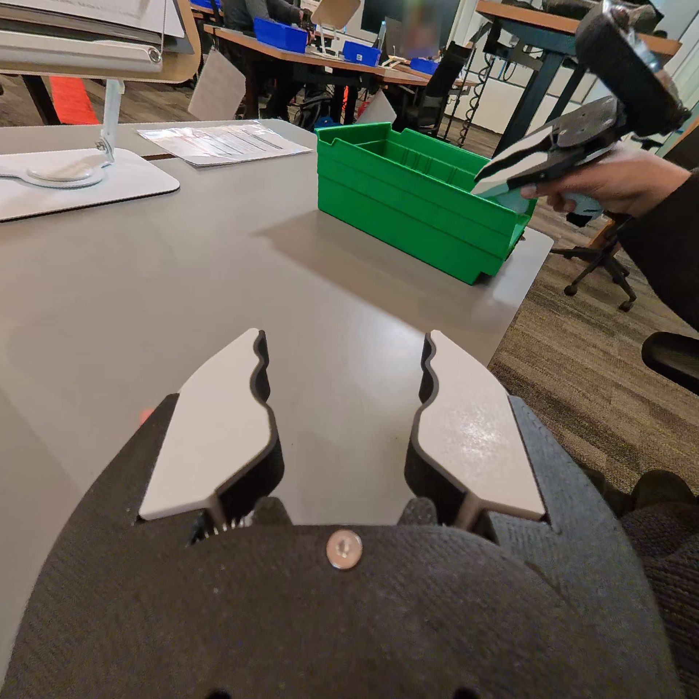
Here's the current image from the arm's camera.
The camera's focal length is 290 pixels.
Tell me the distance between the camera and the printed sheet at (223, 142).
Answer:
58.6 cm
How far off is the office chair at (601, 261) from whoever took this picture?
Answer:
200.2 cm
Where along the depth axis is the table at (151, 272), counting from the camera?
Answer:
29.3 cm
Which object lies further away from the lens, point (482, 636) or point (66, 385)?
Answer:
Point (66, 385)
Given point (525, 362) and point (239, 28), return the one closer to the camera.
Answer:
Point (525, 362)
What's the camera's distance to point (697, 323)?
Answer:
31.0 cm
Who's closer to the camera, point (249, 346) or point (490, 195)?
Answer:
Point (249, 346)
